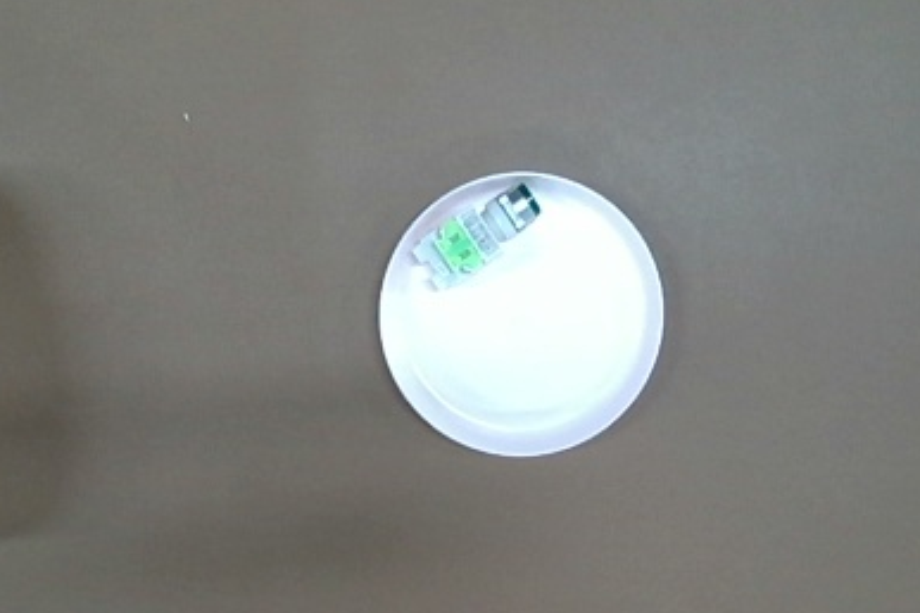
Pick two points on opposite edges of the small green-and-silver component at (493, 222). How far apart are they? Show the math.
Actual size ~ 7.9 cm
Edges: (430, 270), (531, 195)
Apparent size = sqrt((531 - 430)**2 + (270 - 195)**2) = 126 px
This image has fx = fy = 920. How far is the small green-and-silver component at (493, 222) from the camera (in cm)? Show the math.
Distance from the camera = focal length * actual size / apparent size = 920 * 7.9 / 126 = 57.7 cm
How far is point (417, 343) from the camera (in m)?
0.615
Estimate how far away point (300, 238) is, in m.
0.612
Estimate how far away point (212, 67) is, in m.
0.597
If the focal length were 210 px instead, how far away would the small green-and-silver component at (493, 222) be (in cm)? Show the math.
Distance from the camera = focal length * actual size / apparent size = 210 * 7.9 / 126 = 13.2 cm
